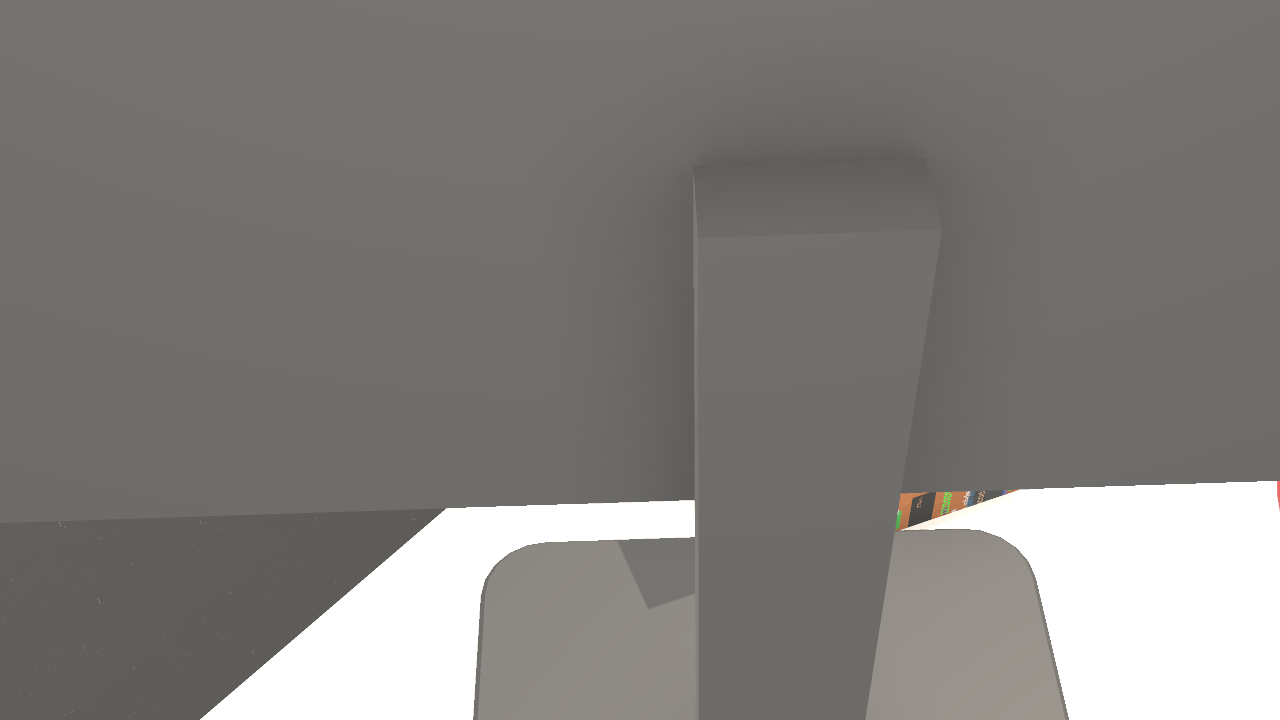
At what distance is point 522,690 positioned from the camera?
574mm

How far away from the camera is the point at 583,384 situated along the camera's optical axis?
0.420 meters

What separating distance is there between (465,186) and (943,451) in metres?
0.166

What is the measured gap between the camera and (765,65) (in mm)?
342

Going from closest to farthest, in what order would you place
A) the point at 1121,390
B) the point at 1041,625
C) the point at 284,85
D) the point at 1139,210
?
the point at 284,85, the point at 1139,210, the point at 1121,390, the point at 1041,625

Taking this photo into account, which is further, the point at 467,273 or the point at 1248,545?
the point at 1248,545

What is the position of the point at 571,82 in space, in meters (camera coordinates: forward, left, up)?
(0.345, 0.015, 0.063)

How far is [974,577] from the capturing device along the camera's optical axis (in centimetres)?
60.3

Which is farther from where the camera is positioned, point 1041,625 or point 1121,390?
point 1041,625

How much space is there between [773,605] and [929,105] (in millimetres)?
169

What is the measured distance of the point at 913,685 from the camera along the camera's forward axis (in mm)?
571

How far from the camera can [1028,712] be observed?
562mm

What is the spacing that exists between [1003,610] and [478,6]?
1.182 ft

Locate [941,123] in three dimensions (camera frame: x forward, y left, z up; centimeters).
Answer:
(35.5, -7.0, 5.5)

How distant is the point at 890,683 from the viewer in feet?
1.876

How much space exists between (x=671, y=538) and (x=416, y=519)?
48.1cm

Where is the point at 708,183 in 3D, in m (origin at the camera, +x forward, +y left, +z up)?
(0.357, -0.016, 0.041)

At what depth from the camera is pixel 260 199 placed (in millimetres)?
369

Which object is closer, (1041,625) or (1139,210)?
(1139,210)

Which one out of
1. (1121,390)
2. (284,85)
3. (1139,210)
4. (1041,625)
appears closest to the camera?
(284,85)

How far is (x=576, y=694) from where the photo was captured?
0.573 metres

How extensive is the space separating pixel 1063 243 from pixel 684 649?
26.0 centimetres

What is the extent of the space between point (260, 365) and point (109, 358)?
4.0 centimetres
